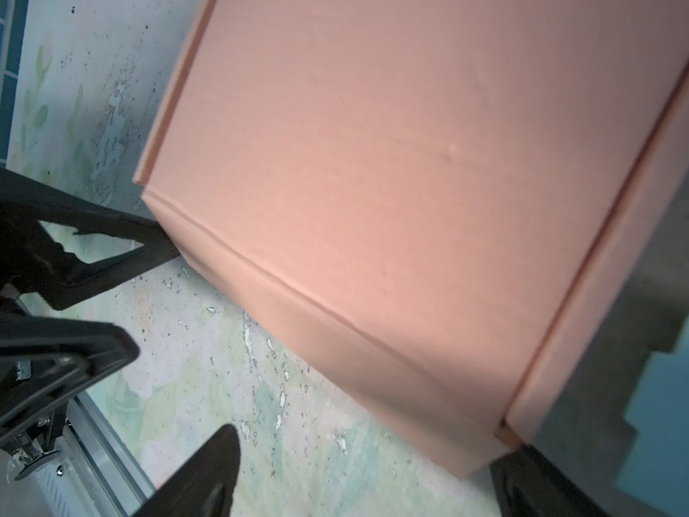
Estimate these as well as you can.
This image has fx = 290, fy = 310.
[request] What depth does the camera see pixel x=376, y=167 at? (Unit: m) No need to be exact. Reply in plain English.
[reply] 0.08 meters, roughly.
[request] What's the range from the camera to pixel x=38, y=238? (Unit: m) No need to be exact. Reply in plain English.
[reply] Around 0.12 meters.
[request] Estimate, in the real 3D scene, the distance from pixel x=352, y=323 to pixel x=452, y=143. (Unit: m) No need to be exact. Reply in plain English.
[reply] Looks like 0.05 meters.
[request] Calculate the distance from pixel x=337, y=109 to pixel x=376, y=167. (Unit: m) No need to be exact. Reply in plain English.
[reply] Around 0.02 meters.
[request] Farther one, pixel x=352, y=323 or pixel x=24, y=257? Reply in plain English.
[reply] Farther: pixel x=24, y=257
[request] Is the separation between pixel x=209, y=325 and the camera under 0.26 meters?
[reply] Yes.
[request] I'd like the distance from the camera to pixel x=452, y=143. (Unit: m) No need to be exact. Reply in plain English.
[reply] Around 0.07 meters.
[request] How far off is pixel x=209, y=325 from pixel x=24, y=257? (Unit: m) No need to be exact. Reply in plain English.
[reply] It's about 0.09 meters.
